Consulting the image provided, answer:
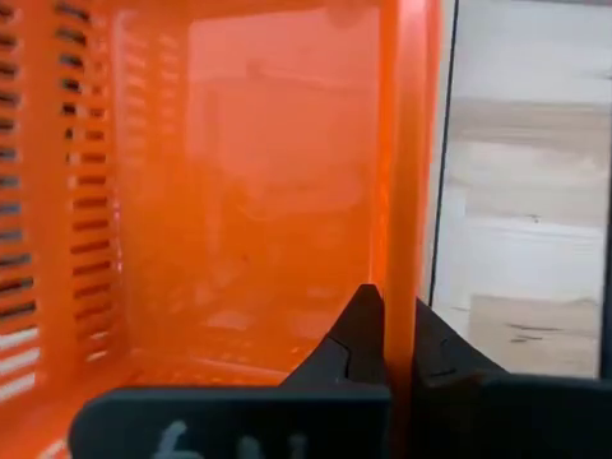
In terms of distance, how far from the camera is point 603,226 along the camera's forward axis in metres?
0.219

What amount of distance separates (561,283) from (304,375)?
215mm

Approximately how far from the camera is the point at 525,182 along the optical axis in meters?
0.225

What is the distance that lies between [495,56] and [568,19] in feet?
0.161

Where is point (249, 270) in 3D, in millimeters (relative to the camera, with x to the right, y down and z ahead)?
(-26, 20, 197)

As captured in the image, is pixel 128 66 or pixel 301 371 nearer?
pixel 301 371

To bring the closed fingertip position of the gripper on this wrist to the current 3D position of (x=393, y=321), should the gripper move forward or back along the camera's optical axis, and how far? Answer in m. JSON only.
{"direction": "back", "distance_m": 0.039}

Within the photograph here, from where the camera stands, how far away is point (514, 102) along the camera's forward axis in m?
0.229

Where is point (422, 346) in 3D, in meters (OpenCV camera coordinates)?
(0.020, 0.020, 0.069)

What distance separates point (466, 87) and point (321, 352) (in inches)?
8.39

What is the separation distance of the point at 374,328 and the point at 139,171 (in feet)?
0.557

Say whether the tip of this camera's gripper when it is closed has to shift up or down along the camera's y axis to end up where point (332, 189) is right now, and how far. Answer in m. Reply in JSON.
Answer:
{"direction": "up", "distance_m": 0.037}

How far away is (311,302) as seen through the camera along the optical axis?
18.9 cm

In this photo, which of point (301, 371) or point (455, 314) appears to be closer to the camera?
point (301, 371)

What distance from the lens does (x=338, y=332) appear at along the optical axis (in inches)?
2.97

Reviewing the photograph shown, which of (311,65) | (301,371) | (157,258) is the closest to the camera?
(301,371)

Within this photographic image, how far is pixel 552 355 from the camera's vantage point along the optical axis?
0.716ft

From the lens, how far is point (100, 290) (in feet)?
0.667

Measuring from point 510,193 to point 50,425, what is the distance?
0.244 m

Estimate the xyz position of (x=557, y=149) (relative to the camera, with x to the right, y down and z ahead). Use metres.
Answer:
(0.144, -0.046, 0.225)

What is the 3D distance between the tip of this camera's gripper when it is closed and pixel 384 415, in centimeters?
7.5

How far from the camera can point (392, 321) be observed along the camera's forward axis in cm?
6.9

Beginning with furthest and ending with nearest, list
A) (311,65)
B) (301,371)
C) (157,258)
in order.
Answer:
(157,258) > (311,65) > (301,371)

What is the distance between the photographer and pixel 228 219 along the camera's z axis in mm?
198

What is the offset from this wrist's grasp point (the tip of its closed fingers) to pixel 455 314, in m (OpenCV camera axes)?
(0.066, 0.028, 0.116)

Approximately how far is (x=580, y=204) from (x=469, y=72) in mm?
98
